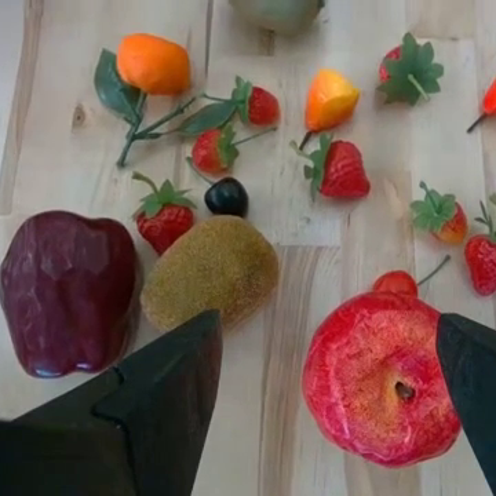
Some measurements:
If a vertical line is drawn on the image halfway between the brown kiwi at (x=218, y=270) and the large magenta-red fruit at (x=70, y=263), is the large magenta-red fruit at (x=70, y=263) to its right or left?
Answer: left
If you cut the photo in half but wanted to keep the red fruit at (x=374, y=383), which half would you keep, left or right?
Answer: right
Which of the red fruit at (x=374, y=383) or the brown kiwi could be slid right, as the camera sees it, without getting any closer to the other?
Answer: the red fruit
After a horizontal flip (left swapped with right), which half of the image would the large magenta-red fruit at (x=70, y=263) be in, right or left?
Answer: right
